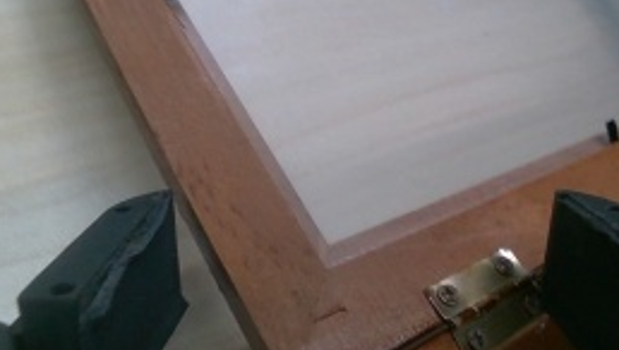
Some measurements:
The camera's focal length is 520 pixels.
Prompt: Along the viewing direction, how far away is the point at x=452, y=101? Answer in a sentence.
Response: The point at x=452, y=101 appears at a camera distance of 19.5 centimeters.

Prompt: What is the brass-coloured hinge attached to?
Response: The reddish-brown wooden frame

Prompt: When you look at this photo, can you tell me which of the two, the point at x=29, y=238 or the point at x=262, y=87, is positioned farther away from the camera that took it? Answer in a sentence.
Response: Of the point at x=29, y=238 and the point at x=262, y=87, the camera is farther from the point at x=262, y=87.

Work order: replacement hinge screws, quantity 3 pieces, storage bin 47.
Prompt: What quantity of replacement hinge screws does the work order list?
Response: The work order lists 3 pieces.

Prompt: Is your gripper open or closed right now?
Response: My gripper is open, with its two fingers well apart.

Prompt: Need the closer of the point at x=483, y=154 and the brass hinge located at x=481, y=291 to the camera. Answer in a sentence.
Response: Checking the point at x=483, y=154 against the brass hinge located at x=481, y=291, the one with less depth is the brass hinge located at x=481, y=291.

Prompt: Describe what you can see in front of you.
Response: A reddish-brown wooden frame with a clear panel is in view, with a brass-coloured hinge screwed to it near the lower right. Behind it is a pale surface with a light wood grain. Two dark gripper fingers show at the lower left and right.

